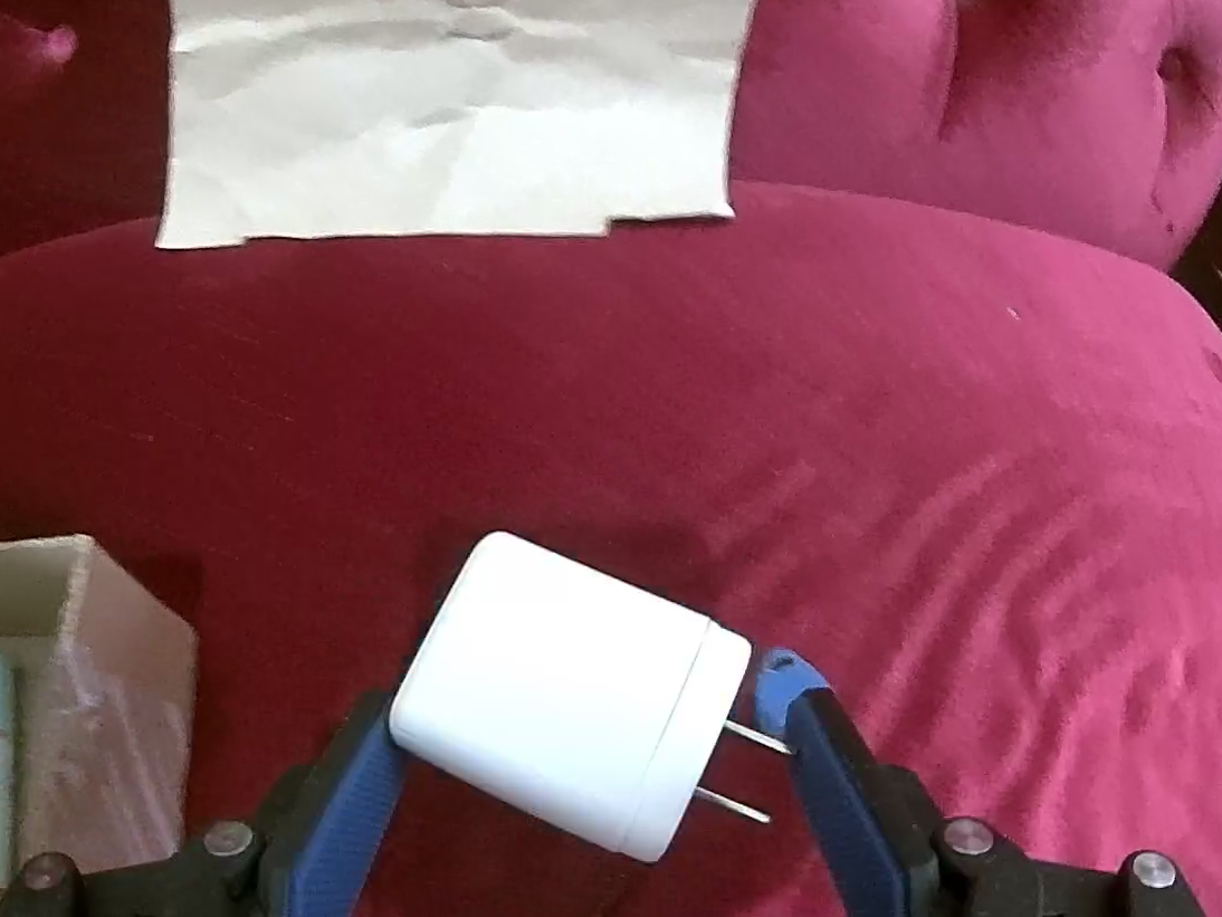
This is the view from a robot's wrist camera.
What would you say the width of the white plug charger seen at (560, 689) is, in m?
That'd be about 0.05 m.
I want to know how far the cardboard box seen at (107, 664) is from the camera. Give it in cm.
Depth: 15 cm.
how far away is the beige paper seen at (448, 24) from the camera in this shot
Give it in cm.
Somewhere near 27 cm.
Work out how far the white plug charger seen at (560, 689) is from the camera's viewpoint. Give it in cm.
It's 10 cm away.
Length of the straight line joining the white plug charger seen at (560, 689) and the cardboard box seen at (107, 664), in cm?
Around 14 cm, point to point.
